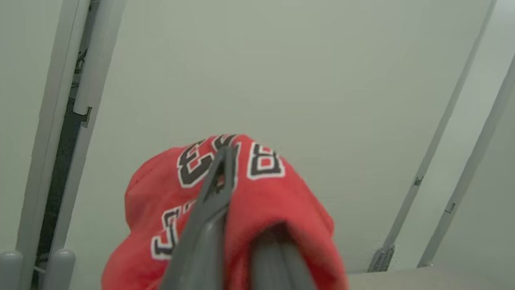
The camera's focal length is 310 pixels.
| true distance the surface at x=228, y=62 to the surface at x=512, y=80 | 80.6 cm. |
| real distance the surface at x=473, y=243 to the surface at x=339, y=11 | 73.9 cm. |
| sensor-to-surface at x=473, y=243 distance | 86.3 cm. |
| distant one of the surface at x=493, y=81, the surface at x=77, y=192 | The surface at x=493, y=81. |
| the surface at x=339, y=11 depth from viewpoint | 62.5 cm. |
| the surface at x=228, y=62 distance from viewpoint | 53.7 cm. |
